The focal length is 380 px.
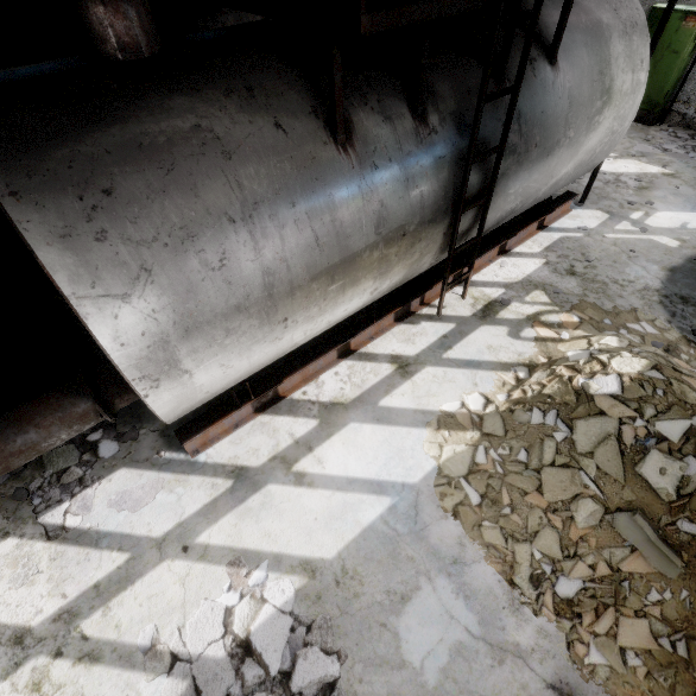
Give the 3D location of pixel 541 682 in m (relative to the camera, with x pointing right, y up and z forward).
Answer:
(1.72, -2.97, 3.29)

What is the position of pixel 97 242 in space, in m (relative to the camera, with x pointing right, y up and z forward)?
(-1.80, 0.76, 2.77)

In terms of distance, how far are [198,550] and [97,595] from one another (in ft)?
3.41

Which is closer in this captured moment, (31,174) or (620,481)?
(31,174)

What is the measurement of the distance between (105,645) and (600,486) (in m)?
5.28

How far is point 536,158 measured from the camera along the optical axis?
5426 mm

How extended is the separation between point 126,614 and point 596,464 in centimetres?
518

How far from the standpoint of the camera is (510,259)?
734cm

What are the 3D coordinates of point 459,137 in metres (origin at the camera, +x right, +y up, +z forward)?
(1.27, 2.40, 4.40)

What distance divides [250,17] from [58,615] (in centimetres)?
1178

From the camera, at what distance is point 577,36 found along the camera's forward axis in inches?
209

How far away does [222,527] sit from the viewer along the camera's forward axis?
4263 mm

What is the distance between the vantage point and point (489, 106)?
457 cm

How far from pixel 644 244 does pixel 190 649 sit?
9.64m

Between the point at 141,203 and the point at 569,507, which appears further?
the point at 569,507

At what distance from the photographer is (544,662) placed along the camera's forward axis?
11.1 feet

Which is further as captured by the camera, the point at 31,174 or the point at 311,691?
the point at 311,691

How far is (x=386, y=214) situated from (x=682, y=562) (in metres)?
4.56

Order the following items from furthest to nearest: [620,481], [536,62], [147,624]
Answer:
1. [536,62]
2. [620,481]
3. [147,624]

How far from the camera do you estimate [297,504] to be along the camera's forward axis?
173 inches

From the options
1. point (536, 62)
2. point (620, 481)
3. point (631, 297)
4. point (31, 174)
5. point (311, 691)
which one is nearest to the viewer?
point (31, 174)

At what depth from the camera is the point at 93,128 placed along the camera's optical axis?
9.36ft

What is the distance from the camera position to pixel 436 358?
19.0ft
